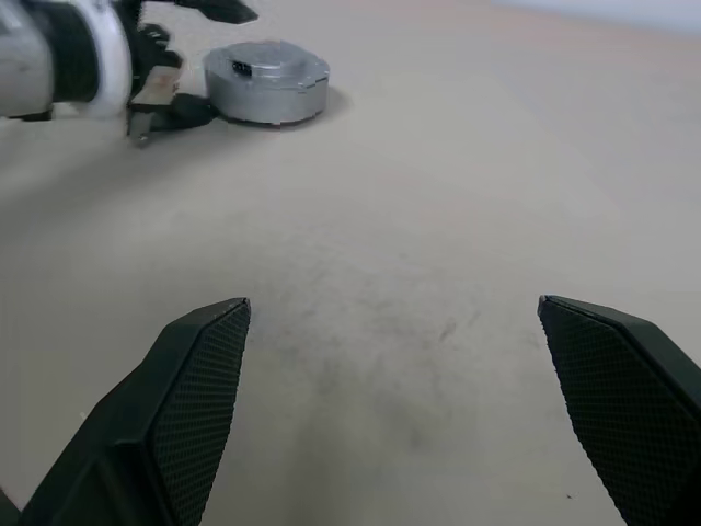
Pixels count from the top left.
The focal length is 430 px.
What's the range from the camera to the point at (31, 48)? 7.7in
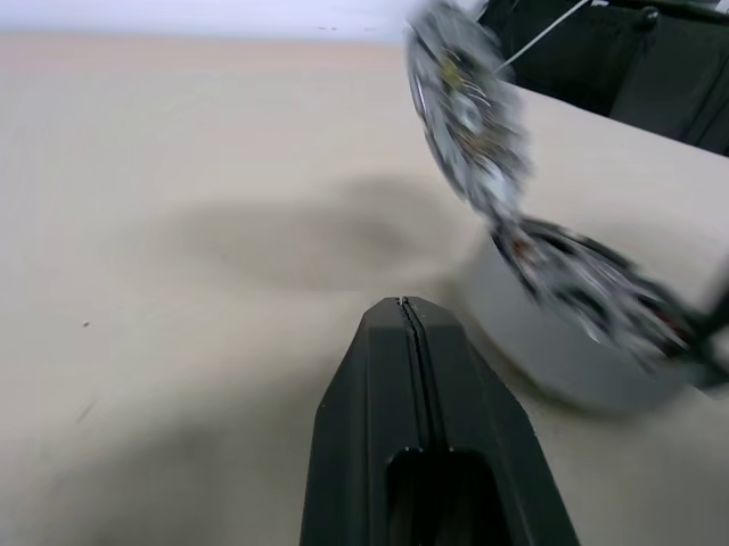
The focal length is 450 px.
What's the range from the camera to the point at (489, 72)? 5.9in
